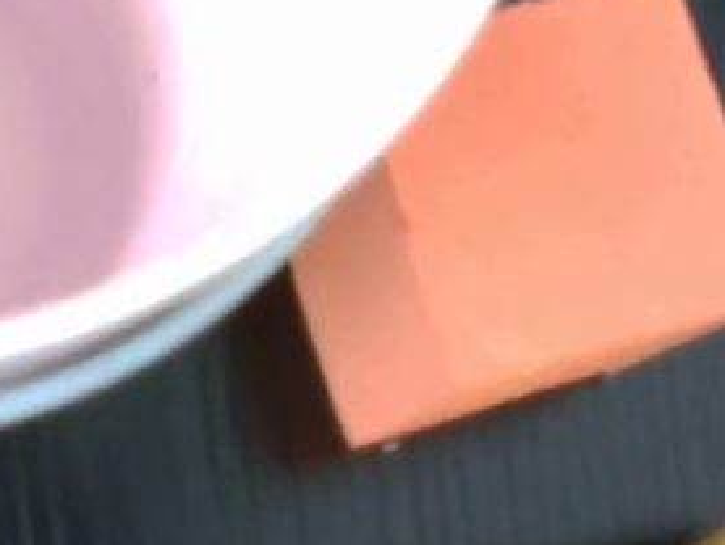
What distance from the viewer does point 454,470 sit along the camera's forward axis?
17.7cm

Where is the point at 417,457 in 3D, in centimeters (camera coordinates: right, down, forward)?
(0.6, 2.0, 17.6)

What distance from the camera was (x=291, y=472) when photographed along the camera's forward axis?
0.17m

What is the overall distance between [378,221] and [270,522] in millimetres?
40

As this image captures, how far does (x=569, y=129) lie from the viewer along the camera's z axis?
15.0 centimetres

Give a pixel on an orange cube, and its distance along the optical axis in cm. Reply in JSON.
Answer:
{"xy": [540, 210], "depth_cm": 14.7}

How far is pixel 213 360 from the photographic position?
17.1cm

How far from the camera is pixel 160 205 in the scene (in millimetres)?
145

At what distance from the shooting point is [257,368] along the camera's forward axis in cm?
17.2

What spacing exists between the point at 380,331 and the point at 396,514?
0.03 m

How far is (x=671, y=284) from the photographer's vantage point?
5.87 inches

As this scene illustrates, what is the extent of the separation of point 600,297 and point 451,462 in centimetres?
3.8

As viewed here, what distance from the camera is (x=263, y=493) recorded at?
169mm

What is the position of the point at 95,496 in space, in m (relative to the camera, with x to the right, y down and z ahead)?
(-0.028, 0.024, 0.163)

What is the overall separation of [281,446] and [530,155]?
4.5 cm
